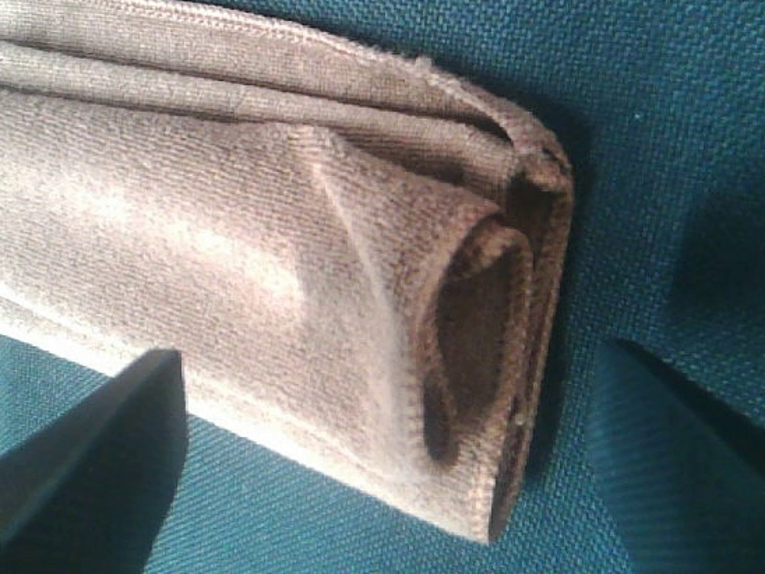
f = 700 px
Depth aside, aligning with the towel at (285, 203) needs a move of 0.8 in left and 1.0 in up.
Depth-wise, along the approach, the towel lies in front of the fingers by 1.2 in.
